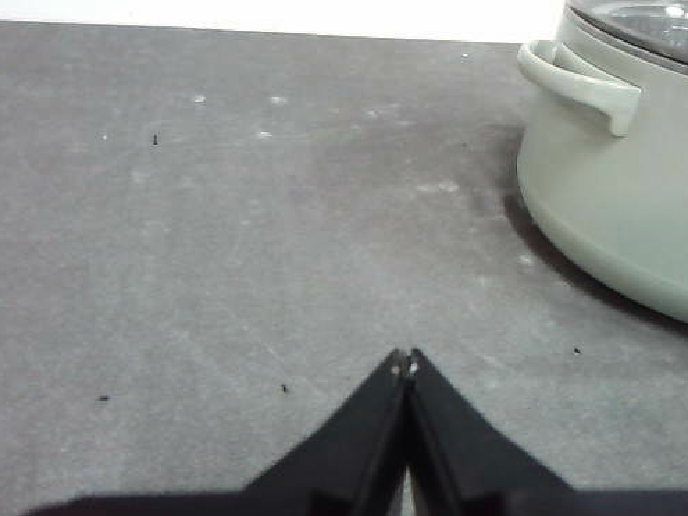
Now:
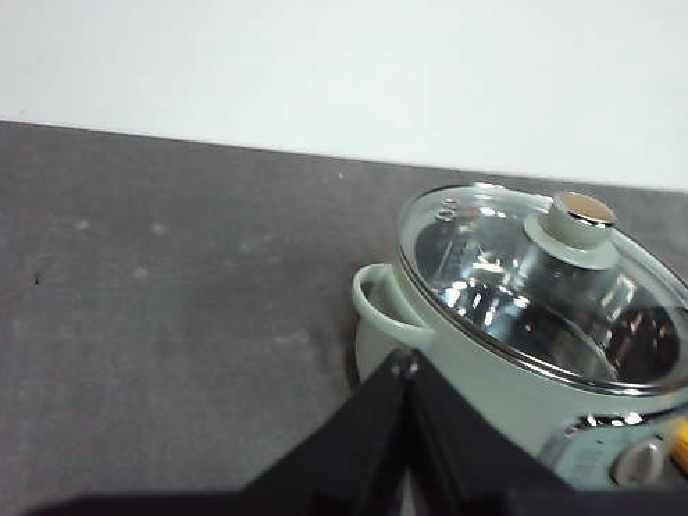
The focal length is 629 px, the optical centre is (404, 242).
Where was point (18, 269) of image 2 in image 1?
[135, 132]
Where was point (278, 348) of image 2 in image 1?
[424, 195]
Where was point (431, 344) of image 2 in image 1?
[638, 108]
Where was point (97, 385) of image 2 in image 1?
[227, 226]
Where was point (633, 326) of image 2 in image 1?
out of view
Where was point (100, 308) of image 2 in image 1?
[223, 162]
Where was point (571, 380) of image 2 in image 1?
out of view
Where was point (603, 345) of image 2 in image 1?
out of view
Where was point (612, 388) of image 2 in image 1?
out of view
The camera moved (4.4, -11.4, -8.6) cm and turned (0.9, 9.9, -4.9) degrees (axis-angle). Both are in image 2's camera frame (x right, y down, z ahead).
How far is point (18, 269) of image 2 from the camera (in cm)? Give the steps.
In image 1: (135, 132)
Lens distortion: small
Corrected for the turn = (135, 132) rotated by (-0.9, -9.9, 4.9) degrees = (7, 103)
Disparity in y = 103 - 269 = -166 px
Pixels from centre = 103 - 242 = -139 px
Depth = (focal length * move down - pixels from centre * move ahead) / disparity = (629 * (-11.4) - (-139) * (-8.6)) / (-166) = (-7170.6 - 1195.4) / (-166) = -8366 / (-166) = 50.4 cm
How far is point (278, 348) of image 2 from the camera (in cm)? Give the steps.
In image 1: (424, 195)
Lens distortion: small
Corrected for the turn = (424, 195) rotated by (-0.9, -9.9, 4.9) degrees = (318, 202)
Disparity in y = 202 - 348 = -146 px
Pixels from centre = 202 - 242 = -40 px
Depth = (focal length * move down - pixels from centre * move ahead) / disparity = (629 * (-11.4) - (-40) * (-8.6)) / (-146) = (-7170.6 - 344) / (-146) = -7514.6 / (-146) = 51.5 cm
